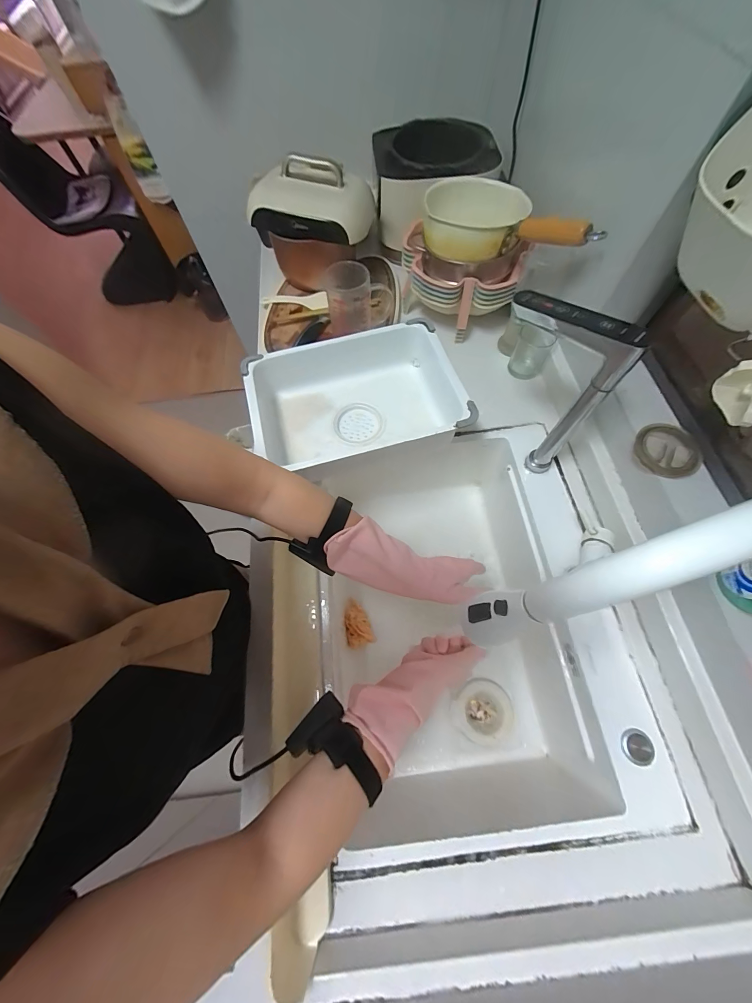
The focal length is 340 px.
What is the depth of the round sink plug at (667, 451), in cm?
47.2
